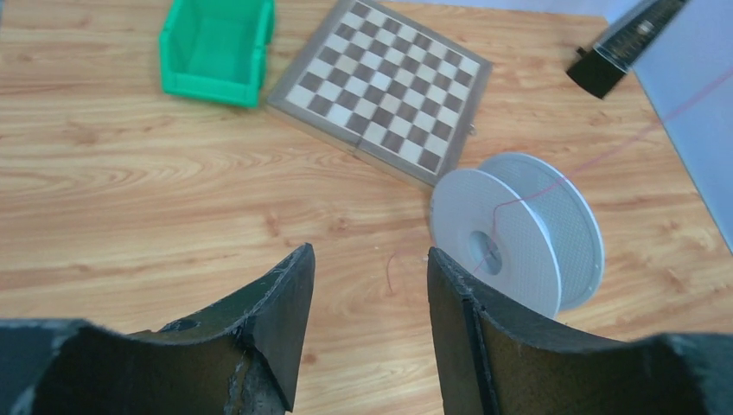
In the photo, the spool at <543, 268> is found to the right of the gripper.
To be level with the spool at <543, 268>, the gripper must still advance 9.7 cm.
